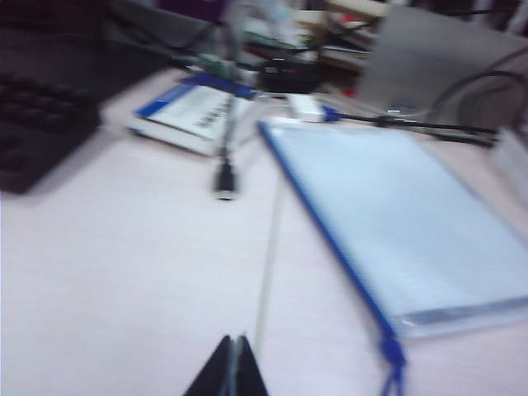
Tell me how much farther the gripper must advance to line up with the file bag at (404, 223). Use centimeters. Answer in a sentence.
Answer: In the pointing direction, the distance still to close between the jaws and the file bag at (404, 223) is 26.3 cm.
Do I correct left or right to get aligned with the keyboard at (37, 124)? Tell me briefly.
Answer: The keyboard at (37, 124) lies to the gripper's left.
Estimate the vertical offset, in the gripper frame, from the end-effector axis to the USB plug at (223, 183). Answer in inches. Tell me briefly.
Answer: Move the gripper 3.1 in down.
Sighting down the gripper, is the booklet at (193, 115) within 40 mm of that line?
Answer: No.
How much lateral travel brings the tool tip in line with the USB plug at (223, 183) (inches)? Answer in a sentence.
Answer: The side offset from the fingertips to the USB plug at (223, 183) works out to 1.5 in to the left.
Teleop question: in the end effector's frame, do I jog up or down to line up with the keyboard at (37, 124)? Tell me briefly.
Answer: Go down.
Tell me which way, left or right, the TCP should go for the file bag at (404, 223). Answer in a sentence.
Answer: For alignment with the file bag at (404, 223), the direction of travel is right.
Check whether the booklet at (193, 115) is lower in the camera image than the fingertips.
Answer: No.
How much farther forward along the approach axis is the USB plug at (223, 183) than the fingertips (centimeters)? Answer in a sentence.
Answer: The remaining forward travel before the fingers are even with the USB plug at (223, 183) is 25.3 cm.
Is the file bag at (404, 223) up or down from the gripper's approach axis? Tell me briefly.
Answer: Move down.
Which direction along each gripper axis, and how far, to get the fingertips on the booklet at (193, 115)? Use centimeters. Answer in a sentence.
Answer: Go 8.3 cm to the left, 4.5 cm down and 35.5 cm forward.
